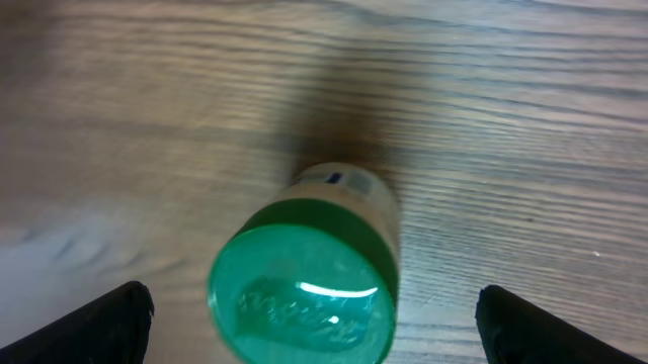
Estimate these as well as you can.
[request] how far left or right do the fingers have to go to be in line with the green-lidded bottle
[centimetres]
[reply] 0.6 cm left
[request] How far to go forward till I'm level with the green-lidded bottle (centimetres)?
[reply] Approx. 0.7 cm
